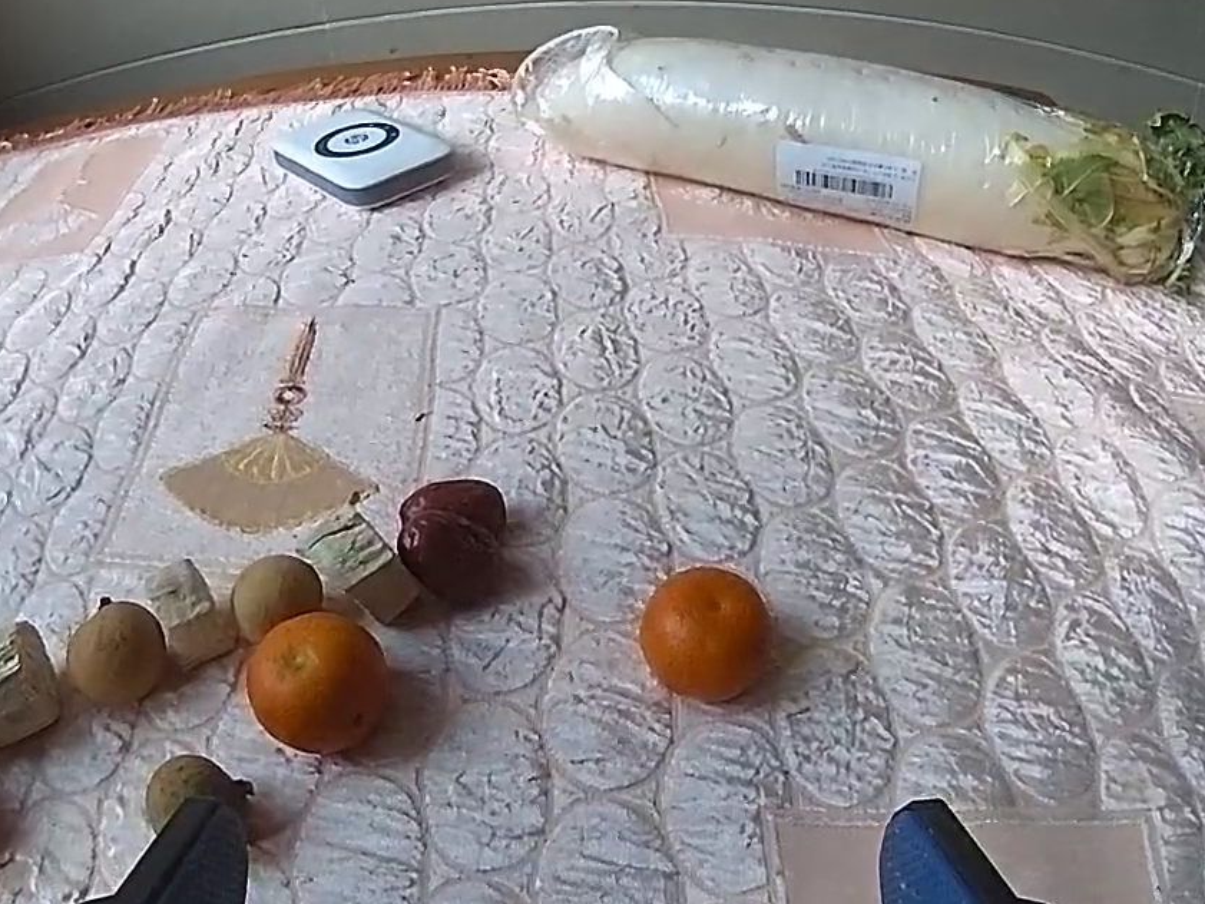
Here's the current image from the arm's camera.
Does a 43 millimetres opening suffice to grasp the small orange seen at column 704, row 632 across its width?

yes

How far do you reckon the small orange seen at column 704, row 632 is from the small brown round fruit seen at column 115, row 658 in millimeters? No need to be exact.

149 millimetres

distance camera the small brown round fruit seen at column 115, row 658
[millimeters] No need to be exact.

210 millimetres

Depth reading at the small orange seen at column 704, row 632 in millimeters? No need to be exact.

202 millimetres

